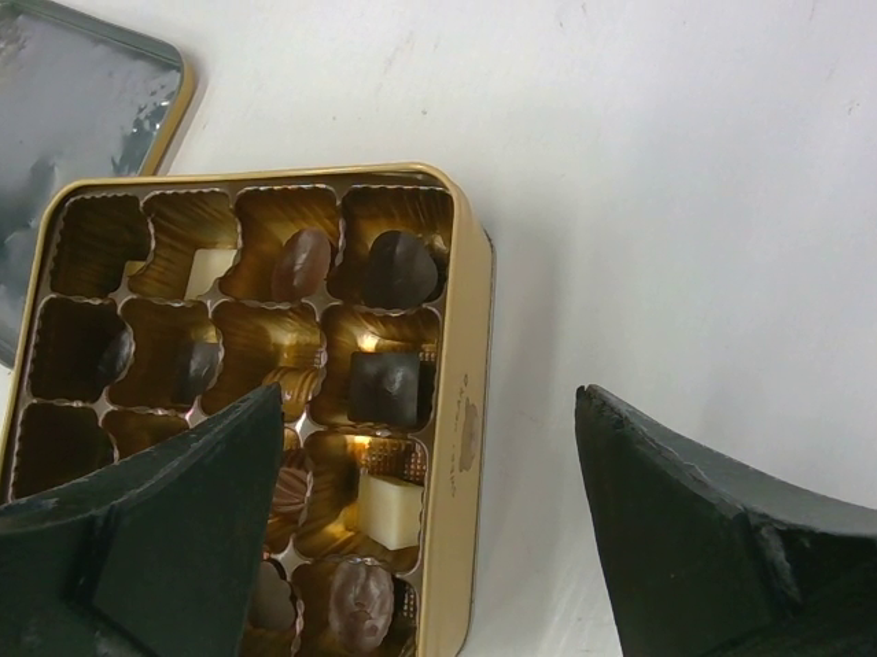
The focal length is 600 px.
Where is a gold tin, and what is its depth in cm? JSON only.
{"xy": [126, 228], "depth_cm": 25.2}
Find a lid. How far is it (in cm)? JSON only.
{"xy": [41, 104], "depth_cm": 33.3}
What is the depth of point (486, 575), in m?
0.225
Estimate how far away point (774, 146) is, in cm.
22.0
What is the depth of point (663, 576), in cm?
9.2
